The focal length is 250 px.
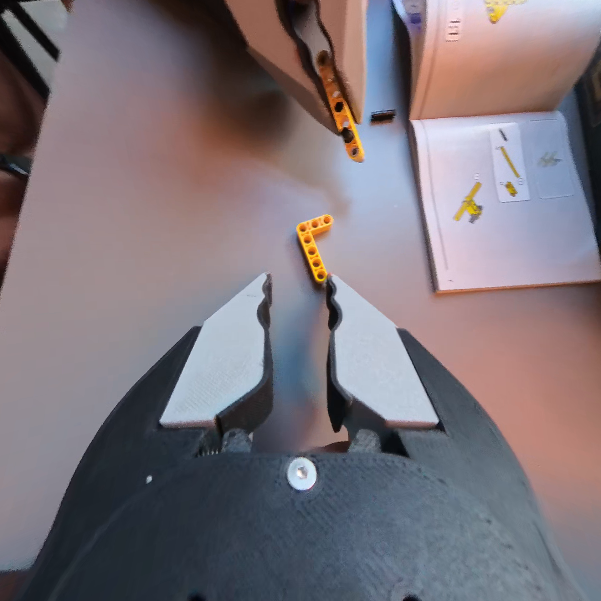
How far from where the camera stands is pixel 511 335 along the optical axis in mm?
151

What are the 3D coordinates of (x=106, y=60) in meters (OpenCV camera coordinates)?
(-0.144, -0.179, 0.188)

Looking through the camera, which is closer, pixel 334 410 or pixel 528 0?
pixel 334 410

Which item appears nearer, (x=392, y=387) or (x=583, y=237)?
(x=392, y=387)

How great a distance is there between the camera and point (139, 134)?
0.177 metres

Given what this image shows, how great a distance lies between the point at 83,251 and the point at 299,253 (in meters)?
0.140

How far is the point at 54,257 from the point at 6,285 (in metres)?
0.033

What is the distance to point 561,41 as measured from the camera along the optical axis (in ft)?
0.482

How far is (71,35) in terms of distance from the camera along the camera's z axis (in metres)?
0.192

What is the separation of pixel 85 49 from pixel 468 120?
0.284 metres

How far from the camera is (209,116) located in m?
0.179

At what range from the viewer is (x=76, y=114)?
0.591ft

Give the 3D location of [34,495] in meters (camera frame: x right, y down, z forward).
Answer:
(-0.146, 0.107, 0.139)

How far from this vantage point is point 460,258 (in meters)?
0.157

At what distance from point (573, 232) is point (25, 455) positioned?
0.352 meters

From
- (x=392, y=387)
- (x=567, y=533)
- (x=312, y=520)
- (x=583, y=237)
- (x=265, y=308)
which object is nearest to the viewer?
(x=312, y=520)

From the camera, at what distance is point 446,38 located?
0.148 m

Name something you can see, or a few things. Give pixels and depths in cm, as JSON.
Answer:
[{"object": "open instruction booklet", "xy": [507, 201], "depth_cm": 16.3}]
